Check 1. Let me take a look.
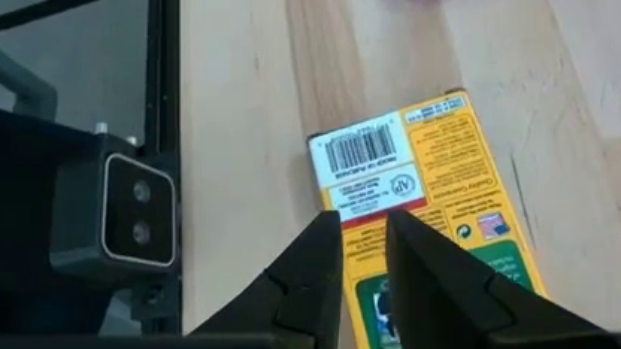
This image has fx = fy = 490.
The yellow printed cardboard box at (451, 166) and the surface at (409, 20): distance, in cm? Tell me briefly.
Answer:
About 8.1 cm apart.
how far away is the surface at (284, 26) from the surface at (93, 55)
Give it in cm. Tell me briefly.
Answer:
My estimate is 129.2 cm.
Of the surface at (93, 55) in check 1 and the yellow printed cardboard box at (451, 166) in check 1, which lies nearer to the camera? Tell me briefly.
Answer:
The yellow printed cardboard box at (451, 166) in check 1 sits closer.
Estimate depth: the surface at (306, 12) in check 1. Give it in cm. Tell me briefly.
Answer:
Depth: 25.2 cm.
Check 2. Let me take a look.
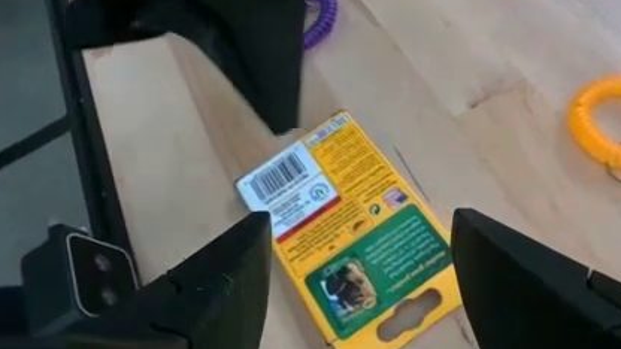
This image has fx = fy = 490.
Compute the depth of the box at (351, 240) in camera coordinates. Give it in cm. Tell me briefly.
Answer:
The depth is 23.0 cm.
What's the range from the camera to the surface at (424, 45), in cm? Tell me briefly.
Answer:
The surface at (424, 45) sits about 27.6 cm away.
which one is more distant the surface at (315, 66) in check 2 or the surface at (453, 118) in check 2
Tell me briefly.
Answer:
The surface at (315, 66) in check 2 is farther.
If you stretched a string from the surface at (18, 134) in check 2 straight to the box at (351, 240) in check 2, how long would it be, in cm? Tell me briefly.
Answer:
155.4 cm or so.
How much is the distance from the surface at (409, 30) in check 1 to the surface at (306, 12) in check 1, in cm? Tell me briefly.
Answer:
My estimate is 5.6 cm.
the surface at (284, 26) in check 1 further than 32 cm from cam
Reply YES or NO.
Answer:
NO
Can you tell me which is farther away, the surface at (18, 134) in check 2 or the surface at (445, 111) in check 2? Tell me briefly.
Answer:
The surface at (18, 134) in check 2 is more distant.
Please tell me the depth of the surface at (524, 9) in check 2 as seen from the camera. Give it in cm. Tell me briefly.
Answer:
The depth is 26.7 cm.
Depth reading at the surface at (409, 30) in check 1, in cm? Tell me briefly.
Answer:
It's roughly 23.0 cm from the lens.
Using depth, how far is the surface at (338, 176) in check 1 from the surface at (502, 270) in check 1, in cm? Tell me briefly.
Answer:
Roughly 7.4 cm in a straight line.
